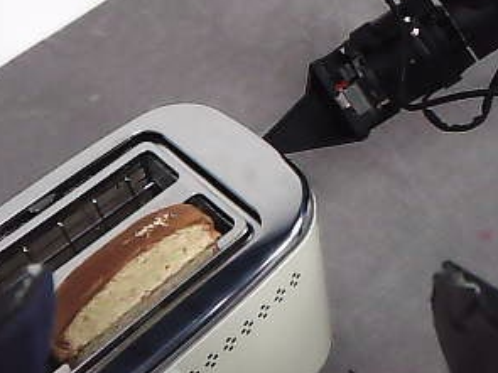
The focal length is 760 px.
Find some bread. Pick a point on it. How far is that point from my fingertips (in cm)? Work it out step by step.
Where the fingertips would meet: at (245, 290), depth: about 13.3 cm
Bread: at (162, 245), depth: about 40.8 cm
Forward = object depth - fingertip depth = 40.8 - 13.3 = 27.5 cm
Right of the fingertips: about -4.4 cm
Down from the fingertips: about 3.2 cm
Straight-line distance = sqrt(forward^2 + right^2 + down^2) = sqrt(27.5^2 + (-4.4)^2 + 3.2^2) = 28.0 cm
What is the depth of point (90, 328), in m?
0.398
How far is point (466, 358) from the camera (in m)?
0.116
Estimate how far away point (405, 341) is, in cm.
56.8
